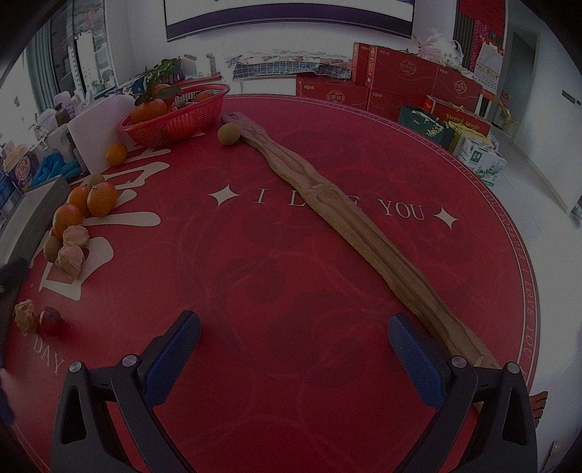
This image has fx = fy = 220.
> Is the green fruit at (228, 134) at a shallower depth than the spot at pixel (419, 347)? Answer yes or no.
No
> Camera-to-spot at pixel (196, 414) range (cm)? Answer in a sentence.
Measured from the camera, the spot at pixel (196, 414) is 8.3 cm away.
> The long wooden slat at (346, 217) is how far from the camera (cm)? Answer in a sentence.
The long wooden slat at (346, 217) lies at roughly 15.0 cm from the camera.
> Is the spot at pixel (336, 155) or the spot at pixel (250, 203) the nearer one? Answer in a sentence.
Of the spot at pixel (336, 155) and the spot at pixel (250, 203), the camera is closer to the spot at pixel (250, 203).
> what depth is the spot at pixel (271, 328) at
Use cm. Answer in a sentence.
In camera coordinates, the spot at pixel (271, 328) has a depth of 11.4 cm.
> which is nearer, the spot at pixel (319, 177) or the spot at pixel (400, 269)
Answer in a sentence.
Comparing how far the spot at pixel (319, 177) and the spot at pixel (400, 269) are from the camera, the nearer is the spot at pixel (400, 269).
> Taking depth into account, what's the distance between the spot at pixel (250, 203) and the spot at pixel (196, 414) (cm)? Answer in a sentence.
The 3D distance between the spot at pixel (250, 203) and the spot at pixel (196, 414) comes to 14.8 cm.
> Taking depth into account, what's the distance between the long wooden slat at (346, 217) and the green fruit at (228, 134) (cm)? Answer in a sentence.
Going straight from the long wooden slat at (346, 217) to the green fruit at (228, 134) covers 16.2 cm.
